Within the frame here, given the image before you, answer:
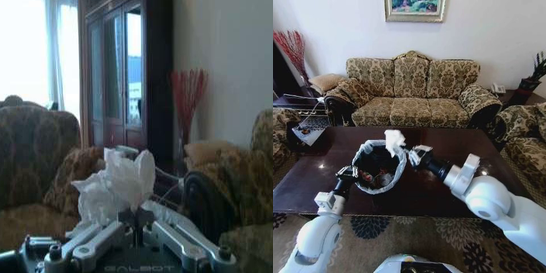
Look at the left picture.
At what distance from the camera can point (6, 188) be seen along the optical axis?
179.1 centimetres

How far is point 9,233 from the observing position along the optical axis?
1399mm

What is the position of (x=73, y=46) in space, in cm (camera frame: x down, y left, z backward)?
(-116.6, 109.5, -426.2)

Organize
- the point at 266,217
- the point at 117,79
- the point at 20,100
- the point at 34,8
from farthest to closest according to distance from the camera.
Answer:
the point at 34,8 > the point at 117,79 > the point at 20,100 > the point at 266,217

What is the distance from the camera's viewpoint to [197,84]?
9.143 feet

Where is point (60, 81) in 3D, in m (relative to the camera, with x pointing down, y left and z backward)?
(-0.691, 1.292, -4.157)

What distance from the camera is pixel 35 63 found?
4077 mm

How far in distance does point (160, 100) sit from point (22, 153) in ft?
5.633

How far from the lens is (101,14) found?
12.107 feet

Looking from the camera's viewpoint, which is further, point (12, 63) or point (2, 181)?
point (12, 63)

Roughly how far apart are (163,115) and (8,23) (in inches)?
106.25

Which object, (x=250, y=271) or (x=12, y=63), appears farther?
(x=12, y=63)

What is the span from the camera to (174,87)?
2819 millimetres

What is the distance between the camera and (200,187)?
5.586 feet

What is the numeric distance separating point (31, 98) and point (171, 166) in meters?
2.590

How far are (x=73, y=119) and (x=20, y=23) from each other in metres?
2.523

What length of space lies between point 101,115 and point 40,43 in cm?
144.7

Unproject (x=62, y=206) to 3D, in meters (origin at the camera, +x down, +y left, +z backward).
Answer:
(0.358, 0.507, -1.685)

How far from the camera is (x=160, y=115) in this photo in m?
3.077

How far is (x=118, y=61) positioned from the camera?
133.64 inches

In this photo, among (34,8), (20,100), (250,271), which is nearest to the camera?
(250,271)

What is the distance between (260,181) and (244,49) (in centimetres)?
112.7
